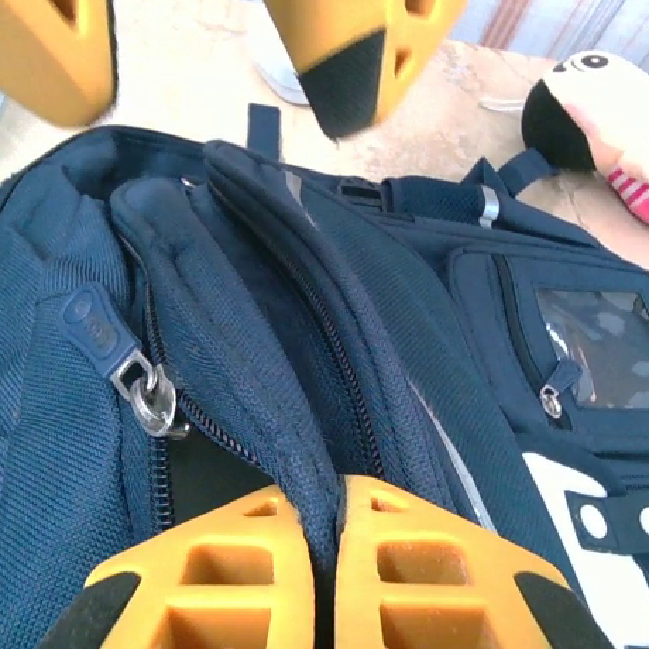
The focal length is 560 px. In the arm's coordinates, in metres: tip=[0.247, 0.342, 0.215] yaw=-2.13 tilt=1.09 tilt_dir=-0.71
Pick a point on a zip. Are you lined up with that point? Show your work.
Zip: at (548, 394)
Going straight down, the gripper lands at: (212, 618)
Error right in the picture ≈ 0.148 m
Error up in the picture ≈ 0.096 m
Picture right, in the arm's axes = (cos(yaw), sin(yaw)) = (cos(-2.13), sin(-2.13)) = (-0.531, -0.848)
Picture up, in the arm's axes = (-sin(yaw), cos(yaw)) = (0.848, -0.531)
Move = error right * picture right + error up * picture up = 0.148 * (-0.531, -0.848) + 0.096 * (0.848, -0.531) = (0.003, -0.176) m
Goal = tip + move = (0.247, 0.342) + (0.003, -0.176) = (0.250, 0.166) m
Distance to move = sqrt(0.003^2 + (-0.176)^2) = 0.176 m
Lined up (within 0.02 m)? 0.176 >= 0.02, so no
